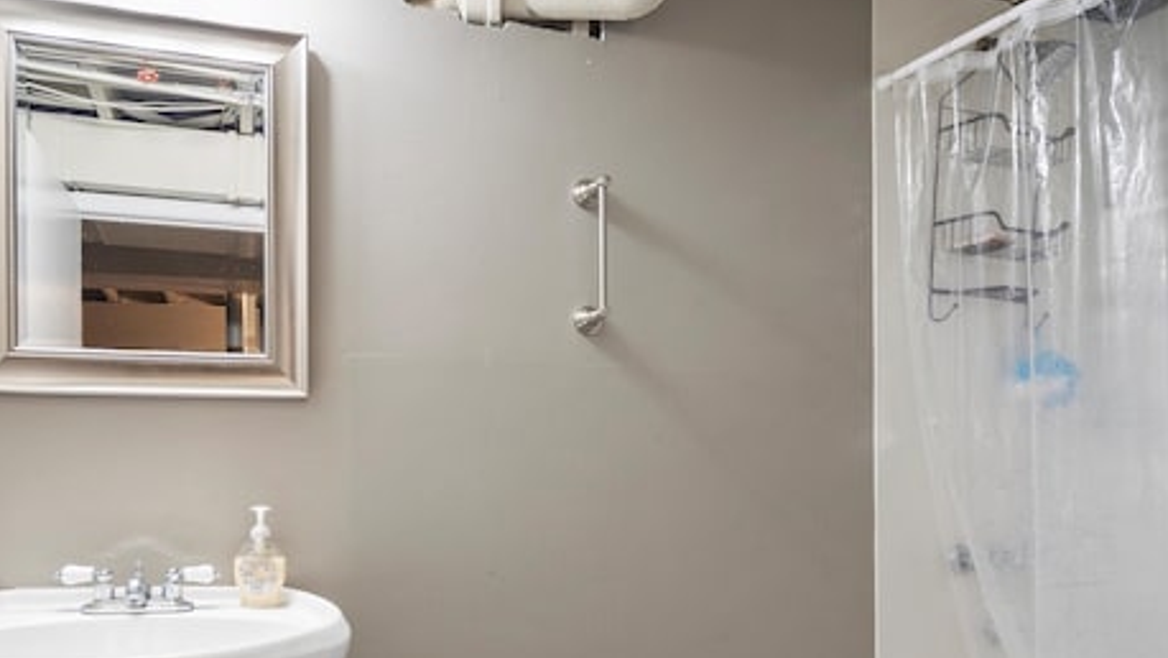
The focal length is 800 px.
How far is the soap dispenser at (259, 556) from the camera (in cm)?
132.1
